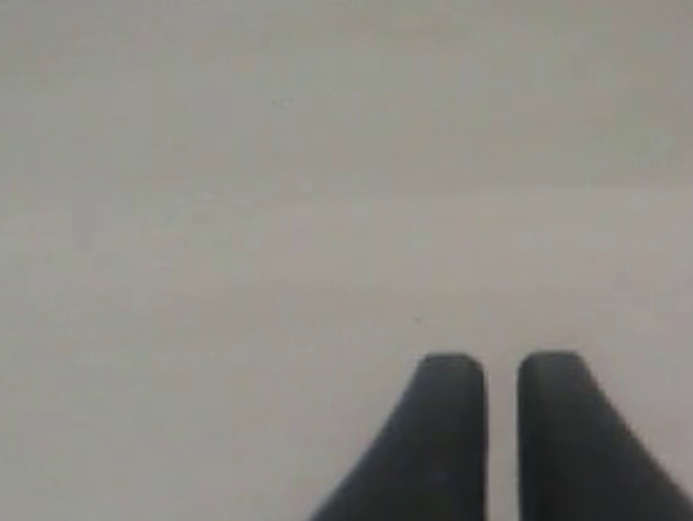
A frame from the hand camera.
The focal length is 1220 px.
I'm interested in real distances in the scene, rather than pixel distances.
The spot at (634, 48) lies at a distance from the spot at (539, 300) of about 183 mm.
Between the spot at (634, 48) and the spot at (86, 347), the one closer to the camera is the spot at (86, 347).
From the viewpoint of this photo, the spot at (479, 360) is 397 mm away.
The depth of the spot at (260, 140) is 531 mm.
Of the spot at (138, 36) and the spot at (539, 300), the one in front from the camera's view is the spot at (539, 300).
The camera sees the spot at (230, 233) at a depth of 479 mm.
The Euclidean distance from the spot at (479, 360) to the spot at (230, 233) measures 127 mm.
